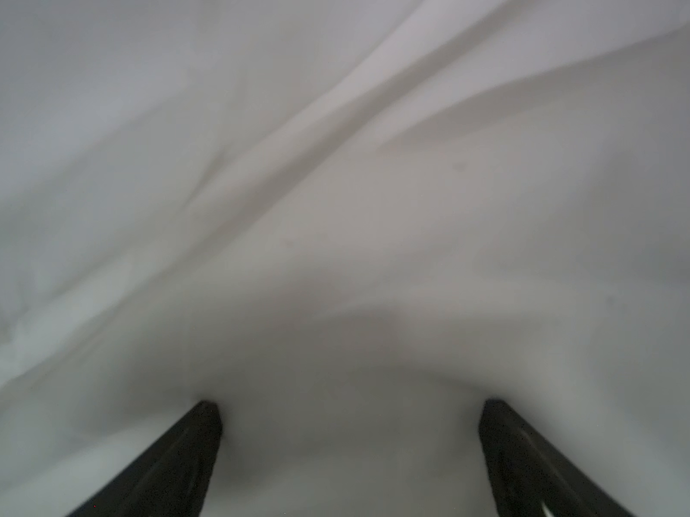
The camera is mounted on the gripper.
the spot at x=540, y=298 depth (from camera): 8.9 centimeters.
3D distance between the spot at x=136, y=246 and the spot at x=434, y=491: 11.6 centimeters.
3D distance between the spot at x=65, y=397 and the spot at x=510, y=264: 14.3 centimeters.
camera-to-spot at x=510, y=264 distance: 8.9 centimeters.
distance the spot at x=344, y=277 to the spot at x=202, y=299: 4.4 centimeters.
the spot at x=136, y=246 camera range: 9.1 centimeters.
